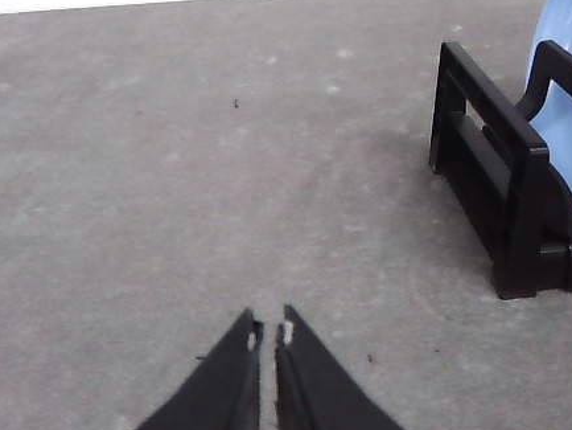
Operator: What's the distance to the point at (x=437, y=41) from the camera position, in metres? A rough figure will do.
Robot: 0.53 m
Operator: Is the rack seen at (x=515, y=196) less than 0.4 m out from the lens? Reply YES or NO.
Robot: YES
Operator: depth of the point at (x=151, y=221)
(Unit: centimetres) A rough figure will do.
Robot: 34 cm
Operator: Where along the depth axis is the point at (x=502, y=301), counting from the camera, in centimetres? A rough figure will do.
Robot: 28 cm
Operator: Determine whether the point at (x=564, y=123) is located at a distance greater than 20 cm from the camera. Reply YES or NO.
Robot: YES
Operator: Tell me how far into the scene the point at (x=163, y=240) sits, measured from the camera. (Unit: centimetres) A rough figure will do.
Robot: 33 cm
